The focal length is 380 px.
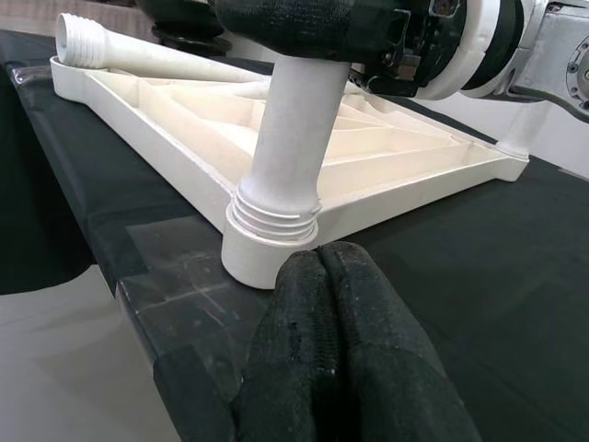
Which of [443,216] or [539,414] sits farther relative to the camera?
[443,216]

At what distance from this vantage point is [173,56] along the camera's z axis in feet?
1.327

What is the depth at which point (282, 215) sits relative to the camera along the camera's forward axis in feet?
0.588

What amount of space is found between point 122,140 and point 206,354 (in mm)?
239

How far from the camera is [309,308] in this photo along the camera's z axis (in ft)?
0.219

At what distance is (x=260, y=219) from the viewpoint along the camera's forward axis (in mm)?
180

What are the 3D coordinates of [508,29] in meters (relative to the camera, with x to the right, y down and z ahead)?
(0.088, -0.085, 0.158)

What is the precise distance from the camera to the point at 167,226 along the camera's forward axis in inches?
8.76

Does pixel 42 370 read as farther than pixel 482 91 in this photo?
Yes

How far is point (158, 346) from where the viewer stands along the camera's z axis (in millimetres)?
155

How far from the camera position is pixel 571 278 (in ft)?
0.996

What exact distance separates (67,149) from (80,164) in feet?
0.094

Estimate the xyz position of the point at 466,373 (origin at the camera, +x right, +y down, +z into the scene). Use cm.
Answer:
(8.1, 7.4, 18.5)

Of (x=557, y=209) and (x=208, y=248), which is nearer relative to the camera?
(x=208, y=248)

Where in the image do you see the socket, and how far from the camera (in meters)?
[262,257], 0.187 meters

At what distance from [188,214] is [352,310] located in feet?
0.649

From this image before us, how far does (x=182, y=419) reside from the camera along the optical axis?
13.5 cm

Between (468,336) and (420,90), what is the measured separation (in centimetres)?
13.9
